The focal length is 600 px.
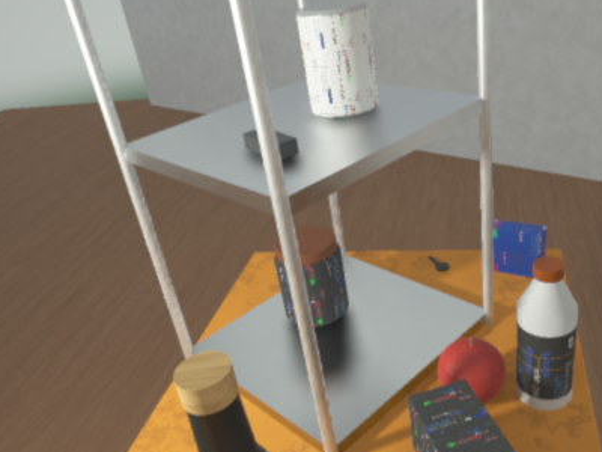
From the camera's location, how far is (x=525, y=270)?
2.761 ft

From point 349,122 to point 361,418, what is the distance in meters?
0.316

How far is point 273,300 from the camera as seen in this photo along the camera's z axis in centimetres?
87.6

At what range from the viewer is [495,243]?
33.47 inches

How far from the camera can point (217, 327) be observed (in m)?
0.871

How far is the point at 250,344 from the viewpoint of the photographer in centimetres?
79.3

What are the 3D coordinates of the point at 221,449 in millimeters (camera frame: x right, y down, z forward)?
(-41, 118, 319)

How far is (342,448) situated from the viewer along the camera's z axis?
62.3cm

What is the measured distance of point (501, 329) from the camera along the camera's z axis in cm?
75.5

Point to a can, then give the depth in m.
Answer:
[339,58], 0.610 m

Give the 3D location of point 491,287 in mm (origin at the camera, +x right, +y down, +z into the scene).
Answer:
(241, 77, 742)

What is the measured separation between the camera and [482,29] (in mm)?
602

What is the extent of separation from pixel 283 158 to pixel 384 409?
0.302 meters

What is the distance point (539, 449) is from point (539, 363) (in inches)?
3.35
